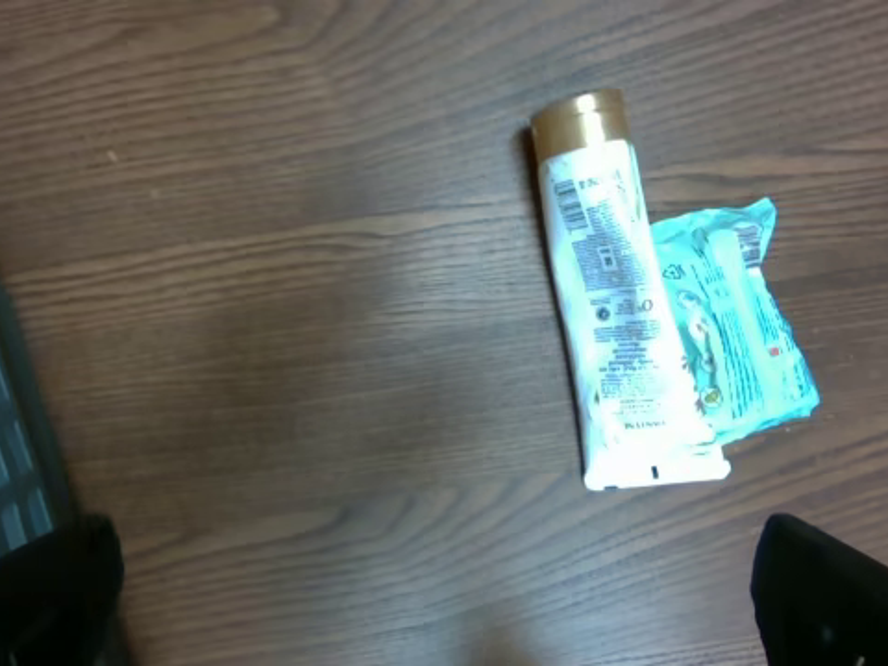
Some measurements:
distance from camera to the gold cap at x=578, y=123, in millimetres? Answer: Its depth is about 294 millimetres.
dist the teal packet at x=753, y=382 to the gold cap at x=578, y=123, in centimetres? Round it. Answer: 17 centimetres or so.
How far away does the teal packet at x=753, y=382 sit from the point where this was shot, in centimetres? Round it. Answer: About 32 centimetres.
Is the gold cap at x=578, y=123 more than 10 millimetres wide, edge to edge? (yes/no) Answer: yes
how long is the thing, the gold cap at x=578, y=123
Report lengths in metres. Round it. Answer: Approximately 0.04 metres.
